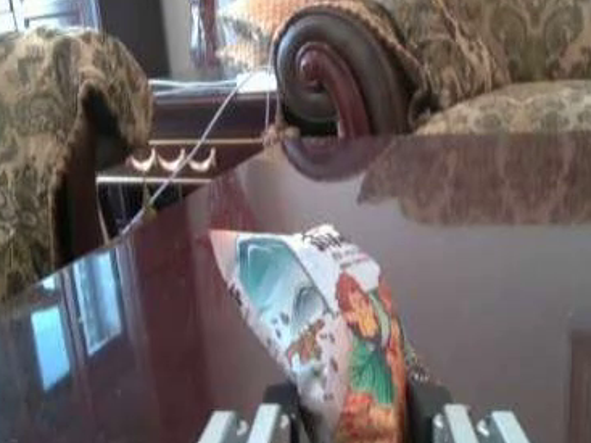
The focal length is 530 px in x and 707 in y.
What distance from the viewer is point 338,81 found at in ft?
4.089

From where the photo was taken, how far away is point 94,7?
2157mm

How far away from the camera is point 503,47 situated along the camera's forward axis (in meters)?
1.557

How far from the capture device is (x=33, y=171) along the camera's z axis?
0.900 m

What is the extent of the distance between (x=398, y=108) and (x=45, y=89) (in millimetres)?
748

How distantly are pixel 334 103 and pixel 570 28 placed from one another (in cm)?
76.0

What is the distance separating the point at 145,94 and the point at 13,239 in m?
0.382

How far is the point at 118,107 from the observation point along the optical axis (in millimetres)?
995

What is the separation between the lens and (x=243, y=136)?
4.956 ft

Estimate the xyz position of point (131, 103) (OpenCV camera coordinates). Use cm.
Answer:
(-32.1, -17.3, 104.4)

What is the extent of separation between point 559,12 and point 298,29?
31.39 inches

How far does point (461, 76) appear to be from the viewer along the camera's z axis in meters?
1.290

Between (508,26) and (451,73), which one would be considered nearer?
(451,73)

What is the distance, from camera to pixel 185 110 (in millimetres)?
1564

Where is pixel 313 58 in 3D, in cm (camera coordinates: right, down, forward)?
(4.4, -29.2, 125.9)
